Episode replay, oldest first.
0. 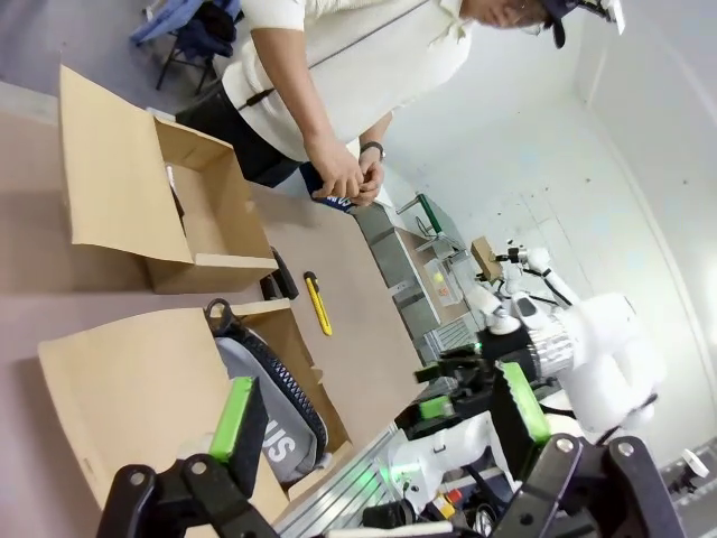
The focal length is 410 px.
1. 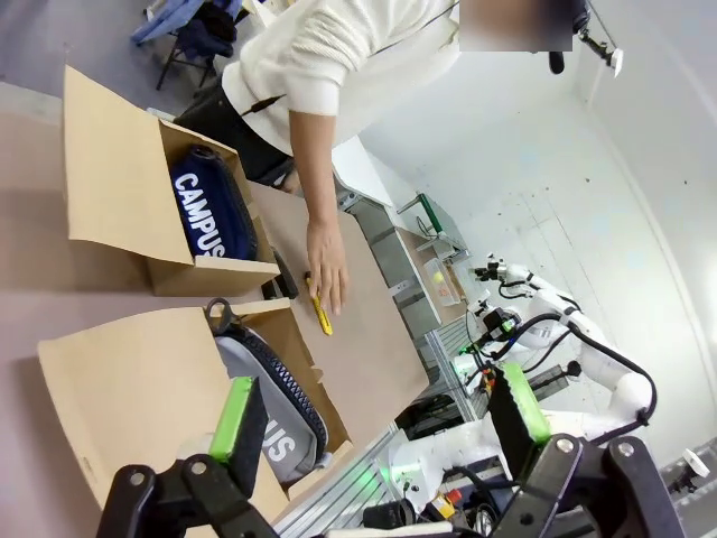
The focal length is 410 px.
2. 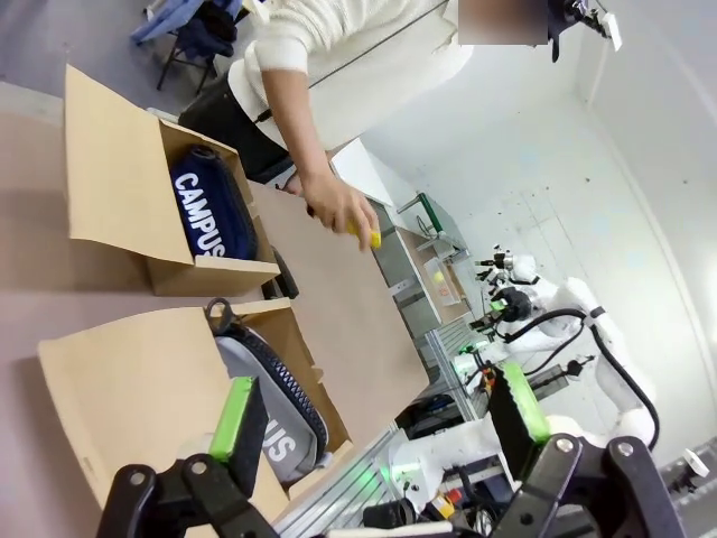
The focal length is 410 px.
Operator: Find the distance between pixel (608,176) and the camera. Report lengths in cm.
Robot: 294.4
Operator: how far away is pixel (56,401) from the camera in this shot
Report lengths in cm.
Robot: 25.9
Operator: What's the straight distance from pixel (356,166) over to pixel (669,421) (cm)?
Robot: 311.3
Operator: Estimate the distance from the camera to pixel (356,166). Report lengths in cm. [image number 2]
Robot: 191.2
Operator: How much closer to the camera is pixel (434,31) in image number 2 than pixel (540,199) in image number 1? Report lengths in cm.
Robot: 250.3
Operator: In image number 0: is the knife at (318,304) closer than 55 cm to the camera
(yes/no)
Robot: No
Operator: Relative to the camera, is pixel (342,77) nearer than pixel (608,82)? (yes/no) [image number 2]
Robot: Yes
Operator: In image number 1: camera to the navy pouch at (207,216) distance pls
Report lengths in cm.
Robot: 56.7
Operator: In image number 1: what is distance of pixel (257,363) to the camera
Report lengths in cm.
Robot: 46.5
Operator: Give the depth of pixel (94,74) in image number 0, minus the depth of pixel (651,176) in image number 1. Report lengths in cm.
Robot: -104.2
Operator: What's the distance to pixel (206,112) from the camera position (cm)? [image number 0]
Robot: 83.1
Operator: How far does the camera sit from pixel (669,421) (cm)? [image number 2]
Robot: 245.7
